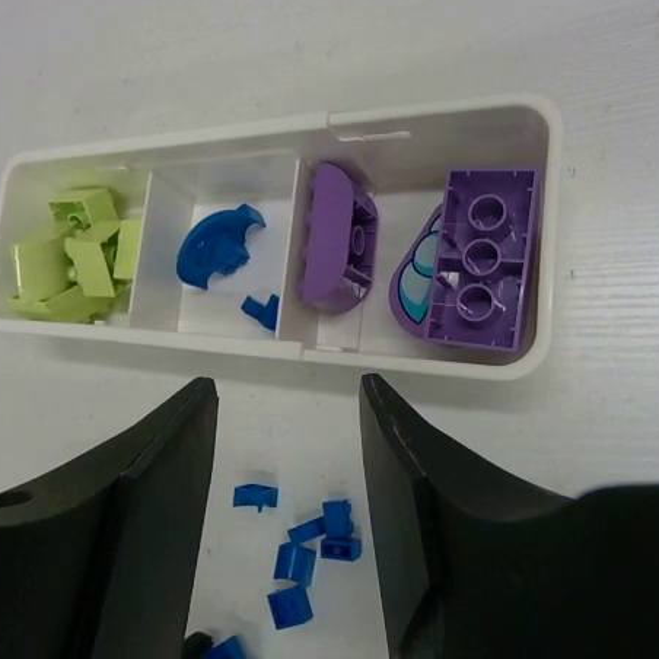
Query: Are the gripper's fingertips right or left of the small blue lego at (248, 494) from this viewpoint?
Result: Right
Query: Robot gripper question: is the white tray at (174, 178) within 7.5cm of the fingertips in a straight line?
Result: No
